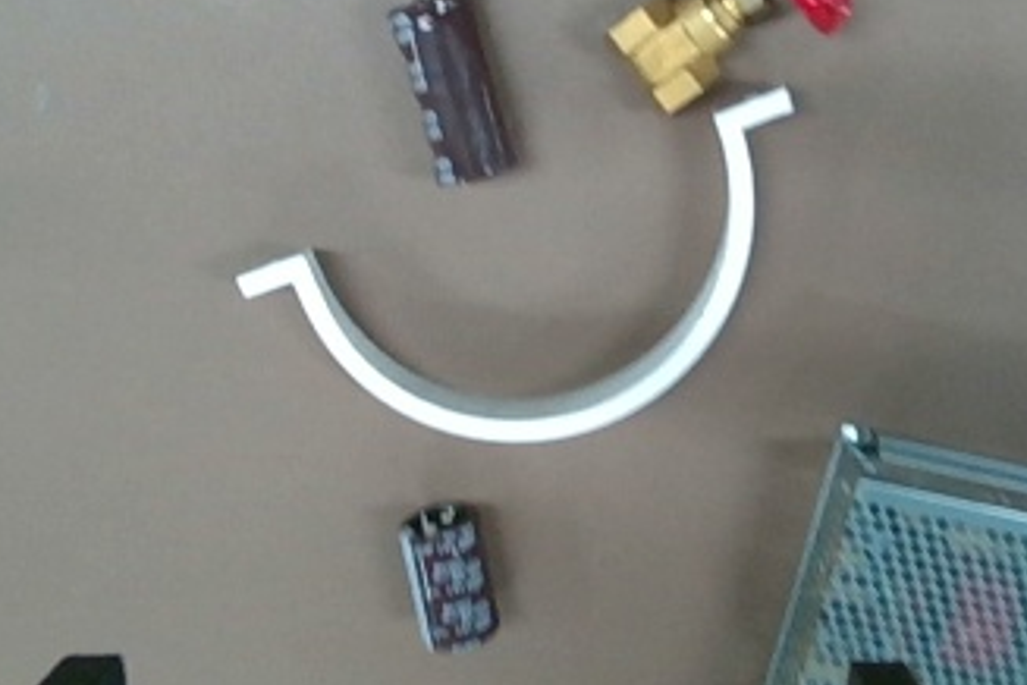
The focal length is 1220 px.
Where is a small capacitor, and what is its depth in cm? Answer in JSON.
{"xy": [450, 579], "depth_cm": 44.0}
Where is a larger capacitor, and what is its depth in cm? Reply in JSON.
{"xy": [450, 89], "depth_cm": 39.9}
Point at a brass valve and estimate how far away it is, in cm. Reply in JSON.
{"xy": [736, 26], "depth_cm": 39.5}
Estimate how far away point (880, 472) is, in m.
0.42
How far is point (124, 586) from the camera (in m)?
0.47
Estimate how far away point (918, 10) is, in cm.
41.5
